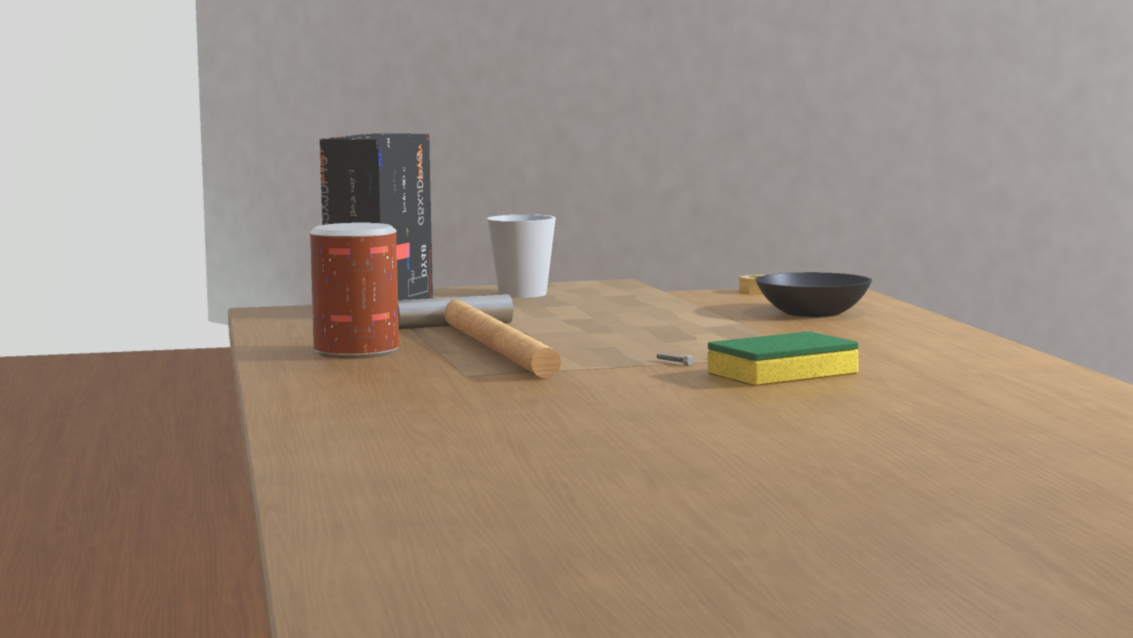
Say how far the bolt at pixel (679, 359) is from the hammer at pixel (482, 327). I need it in m.
0.19
how far away is the hammer at pixel (482, 327) from the camera in this shot
I need it in m.
1.62
Where along the depth axis is the cup at pixel (521, 253), counting from the camera in m?
1.93
Work out whether the spot at pixel (163, 374) or the sponge at pixel (782, 358) is the more distant one.
spot at pixel (163, 374)
please estimate depth for the bolt at pixel (679, 359)
I need it in m.
1.54
